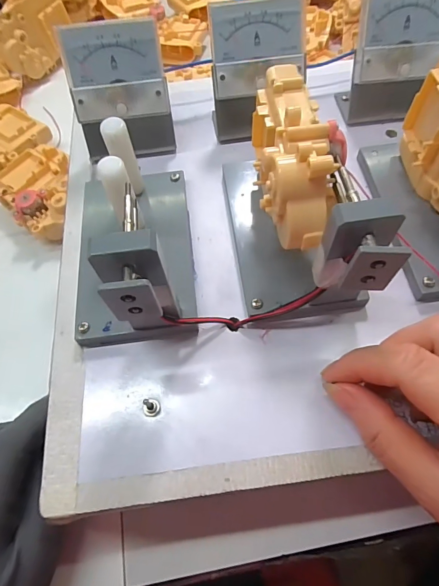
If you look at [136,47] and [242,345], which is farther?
[136,47]

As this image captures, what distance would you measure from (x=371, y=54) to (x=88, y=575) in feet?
1.250

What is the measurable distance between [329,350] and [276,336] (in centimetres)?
3.0

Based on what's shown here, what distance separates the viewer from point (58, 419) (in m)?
0.198

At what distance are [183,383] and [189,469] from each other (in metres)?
0.042

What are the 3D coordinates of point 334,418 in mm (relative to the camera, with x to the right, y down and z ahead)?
(59, 64, 190)

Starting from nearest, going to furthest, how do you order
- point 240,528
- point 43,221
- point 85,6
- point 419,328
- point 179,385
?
point 419,328, point 179,385, point 240,528, point 43,221, point 85,6

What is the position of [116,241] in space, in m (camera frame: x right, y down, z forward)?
(-0.041, -0.020, 0.149)

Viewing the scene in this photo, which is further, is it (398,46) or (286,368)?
(398,46)

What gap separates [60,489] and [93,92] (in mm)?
240

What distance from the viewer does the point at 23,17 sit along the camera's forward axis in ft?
1.314

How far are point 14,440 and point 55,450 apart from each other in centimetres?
2.9

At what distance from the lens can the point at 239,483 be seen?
179 millimetres

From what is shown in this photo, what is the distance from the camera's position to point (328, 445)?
185mm

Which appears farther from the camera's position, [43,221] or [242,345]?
[43,221]

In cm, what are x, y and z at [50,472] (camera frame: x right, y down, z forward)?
(-8.4, 8.9, 18.5)

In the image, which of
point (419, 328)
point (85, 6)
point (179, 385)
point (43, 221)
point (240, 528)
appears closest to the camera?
point (419, 328)

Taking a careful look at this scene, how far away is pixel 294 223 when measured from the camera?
6.97 inches

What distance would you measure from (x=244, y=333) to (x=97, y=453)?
99 mm

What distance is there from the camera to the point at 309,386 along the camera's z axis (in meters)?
0.197

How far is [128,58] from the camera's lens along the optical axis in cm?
24.6

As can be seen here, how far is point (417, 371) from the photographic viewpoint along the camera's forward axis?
0.155 metres

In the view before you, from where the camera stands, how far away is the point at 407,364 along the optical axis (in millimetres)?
158
